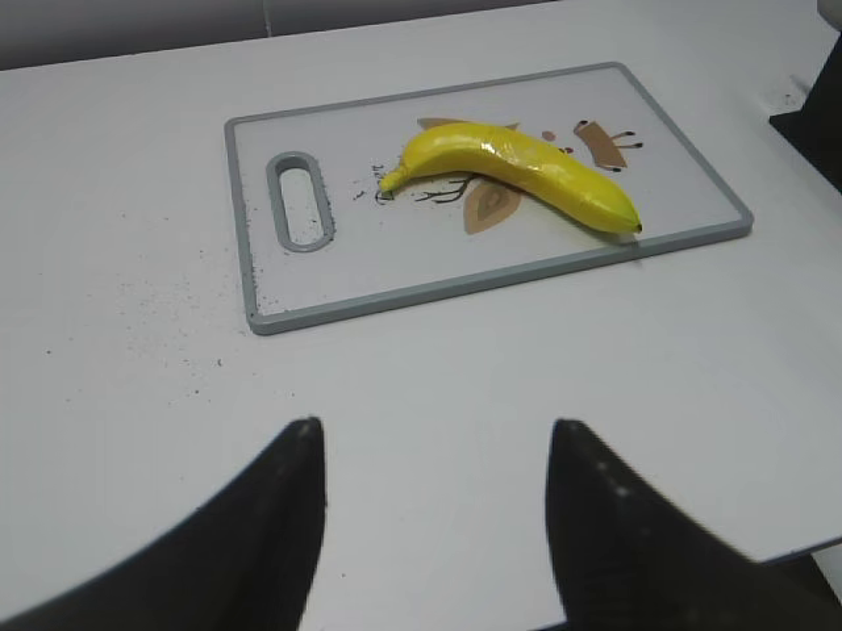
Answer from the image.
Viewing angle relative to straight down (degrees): 37
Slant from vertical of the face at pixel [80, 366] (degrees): 90
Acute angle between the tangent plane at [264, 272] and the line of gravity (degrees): 90
